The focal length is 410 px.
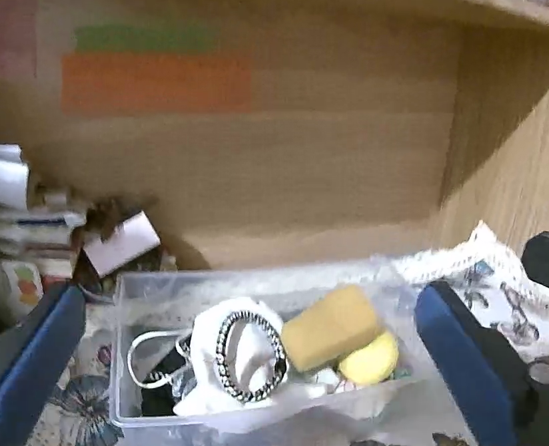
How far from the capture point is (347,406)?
0.828 feet

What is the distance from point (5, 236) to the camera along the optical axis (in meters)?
0.284

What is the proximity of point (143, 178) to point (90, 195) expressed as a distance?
6.3cm

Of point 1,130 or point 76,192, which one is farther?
point 76,192

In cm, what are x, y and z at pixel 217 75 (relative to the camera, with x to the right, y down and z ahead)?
(-6.1, -15.8, 41.7)

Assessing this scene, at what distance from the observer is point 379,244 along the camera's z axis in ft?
1.971

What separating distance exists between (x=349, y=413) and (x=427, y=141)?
1.389 feet

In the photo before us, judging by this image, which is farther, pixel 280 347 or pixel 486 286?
pixel 486 286

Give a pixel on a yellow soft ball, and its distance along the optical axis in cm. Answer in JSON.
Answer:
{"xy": [372, 360], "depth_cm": 29.2}

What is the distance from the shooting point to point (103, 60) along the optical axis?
0.366 m

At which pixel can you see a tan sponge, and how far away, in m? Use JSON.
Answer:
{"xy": [332, 327], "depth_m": 0.273}

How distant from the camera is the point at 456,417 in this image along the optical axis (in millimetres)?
305

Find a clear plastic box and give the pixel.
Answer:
(145, 420)

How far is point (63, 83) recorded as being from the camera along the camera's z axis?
1.179 ft

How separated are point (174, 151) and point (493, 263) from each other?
0.436 metres

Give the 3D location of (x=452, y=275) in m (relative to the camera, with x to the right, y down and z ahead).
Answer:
(0.235, 0.074, 0.504)

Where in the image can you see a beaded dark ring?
(252, 357)

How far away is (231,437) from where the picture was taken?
0.780 feet

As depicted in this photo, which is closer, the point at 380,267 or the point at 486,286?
the point at 380,267

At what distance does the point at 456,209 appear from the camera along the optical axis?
1.882 feet

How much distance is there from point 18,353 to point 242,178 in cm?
41.4

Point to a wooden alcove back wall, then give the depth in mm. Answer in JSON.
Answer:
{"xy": [318, 154], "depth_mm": 503}
